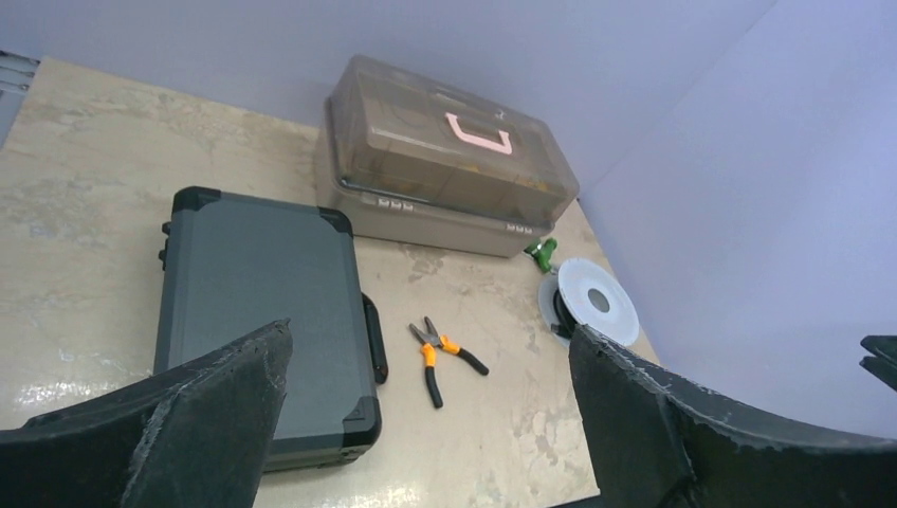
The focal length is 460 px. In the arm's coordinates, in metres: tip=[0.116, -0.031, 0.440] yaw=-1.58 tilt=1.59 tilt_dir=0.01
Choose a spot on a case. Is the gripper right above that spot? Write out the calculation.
Case: at (256, 256)
Going straight down, the gripper lands: below the image
Offset right in the image ~ -0.074 m
Offset up in the image ~ 0.271 m
Image right, in the arm's axes = (cos(yaw), sin(yaw)) = (cos(-1.58), sin(-1.58)) = (-0.009, -1.000)
Image up, in the arm's axes = (-sin(yaw), cos(yaw)) = (1.000, -0.009)
Move = offset right * image right + offset up * image up = -0.074 * (-0.009, -1.000) + 0.271 * (1.000, -0.009) = (0.272, 0.072) m
New position = tip + move = (0.116, -0.031) + (0.272, 0.072) = (0.388, 0.041) m
Length of the move = sqrt(0.272**2 + 0.072**2) = 0.281 m
Lined up (within 0.02 m)? 0.281 >= 0.02, so no
